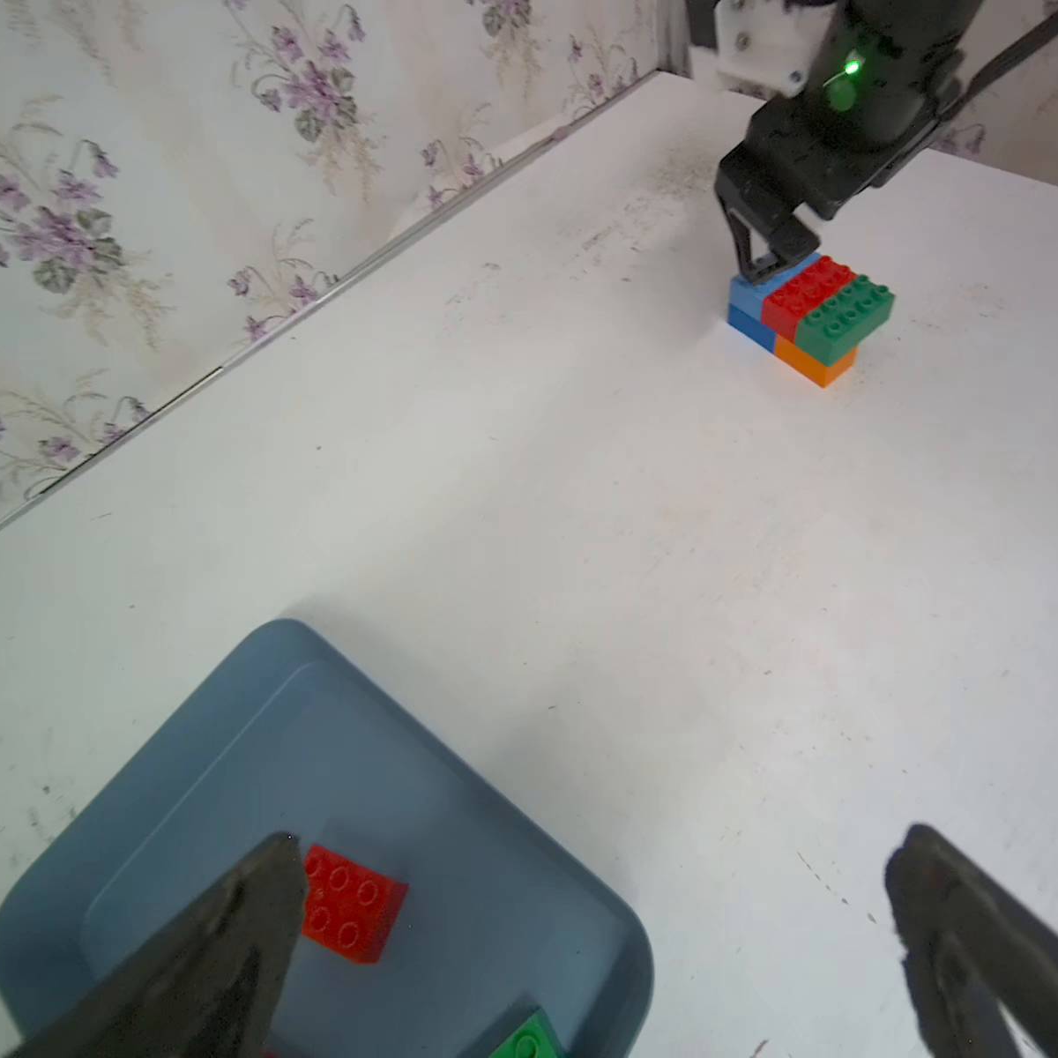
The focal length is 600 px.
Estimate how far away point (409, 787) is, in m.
0.320
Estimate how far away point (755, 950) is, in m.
0.264
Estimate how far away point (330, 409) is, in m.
0.484
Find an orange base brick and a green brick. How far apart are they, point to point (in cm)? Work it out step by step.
Orange base brick: pixel (791, 354), depth ≈ 43.1 cm
Green brick: pixel (844, 321), depth ≈ 39.9 cm
Difference across the image ≈ 2.8 cm
Depth difference = 43.1 - 39.9 = 3.2 cm
Distance = √(difference across the image² + depth difference²) = √(2.8² + 3.2²) = 4.3 cm
